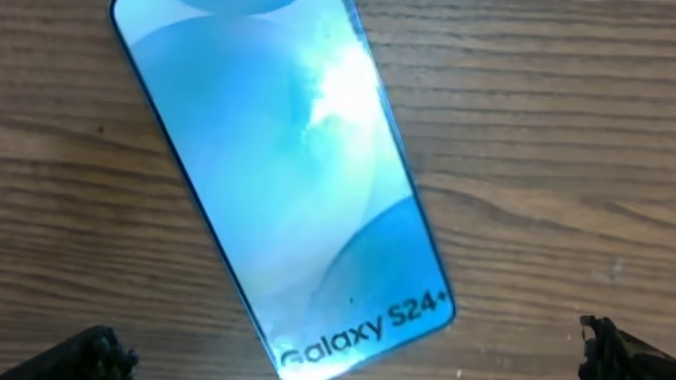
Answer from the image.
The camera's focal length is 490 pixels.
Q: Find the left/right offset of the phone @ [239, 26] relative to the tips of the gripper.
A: 4 centimeters to the left
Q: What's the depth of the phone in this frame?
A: 16 centimeters
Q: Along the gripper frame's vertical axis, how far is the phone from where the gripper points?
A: 5 centimeters up
